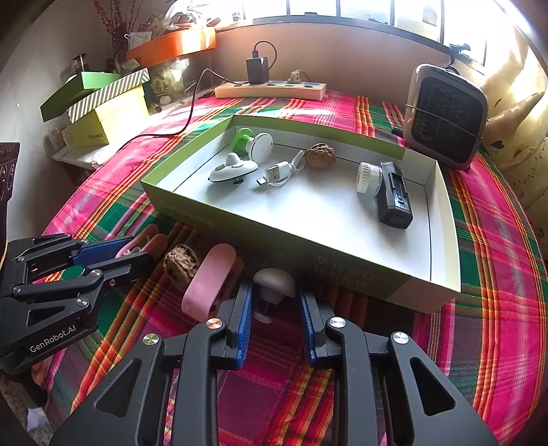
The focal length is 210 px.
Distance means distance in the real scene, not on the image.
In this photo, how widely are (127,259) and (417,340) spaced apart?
195mm

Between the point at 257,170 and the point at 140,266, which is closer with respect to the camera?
the point at 140,266

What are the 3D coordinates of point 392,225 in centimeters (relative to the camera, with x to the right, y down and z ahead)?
(9.6, -0.4, 14.9)

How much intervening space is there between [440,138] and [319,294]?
0.26 metres

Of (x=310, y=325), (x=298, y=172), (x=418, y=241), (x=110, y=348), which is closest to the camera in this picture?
(x=310, y=325)

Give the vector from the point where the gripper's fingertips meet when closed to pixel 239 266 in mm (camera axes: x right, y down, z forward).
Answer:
(-22, -14, 0)

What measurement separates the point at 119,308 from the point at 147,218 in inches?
3.56

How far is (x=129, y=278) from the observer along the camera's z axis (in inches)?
4.35

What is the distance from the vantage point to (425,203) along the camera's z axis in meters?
0.16

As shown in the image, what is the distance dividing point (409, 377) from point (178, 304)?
5.24 inches

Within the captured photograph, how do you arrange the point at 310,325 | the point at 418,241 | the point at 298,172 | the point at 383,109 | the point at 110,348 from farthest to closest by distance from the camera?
the point at 383,109 > the point at 298,172 > the point at 418,241 > the point at 110,348 > the point at 310,325

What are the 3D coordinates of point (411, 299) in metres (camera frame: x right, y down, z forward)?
(0.083, 0.041, 0.101)

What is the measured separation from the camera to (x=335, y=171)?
0.646ft

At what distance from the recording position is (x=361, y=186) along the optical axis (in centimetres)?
16.6

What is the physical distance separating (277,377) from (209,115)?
39.9cm

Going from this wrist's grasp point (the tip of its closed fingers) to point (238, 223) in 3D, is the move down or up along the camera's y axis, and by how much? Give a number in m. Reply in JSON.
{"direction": "up", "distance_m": 0.040}

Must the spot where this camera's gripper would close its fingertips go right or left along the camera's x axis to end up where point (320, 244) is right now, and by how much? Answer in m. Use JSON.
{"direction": "right", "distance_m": 0.022}

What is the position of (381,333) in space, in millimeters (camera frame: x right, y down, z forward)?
(66, 62, 104)

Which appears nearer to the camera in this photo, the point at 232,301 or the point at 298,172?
the point at 232,301

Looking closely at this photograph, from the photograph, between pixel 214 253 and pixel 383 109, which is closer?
pixel 214 253

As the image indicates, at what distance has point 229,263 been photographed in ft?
0.38

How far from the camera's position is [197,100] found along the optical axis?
443 mm

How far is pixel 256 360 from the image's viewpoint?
0.10 m

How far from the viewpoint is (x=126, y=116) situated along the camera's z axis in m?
0.36

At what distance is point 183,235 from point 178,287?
0.06 meters

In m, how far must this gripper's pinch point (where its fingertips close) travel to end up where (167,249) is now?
0.09

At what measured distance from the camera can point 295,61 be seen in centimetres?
44.1
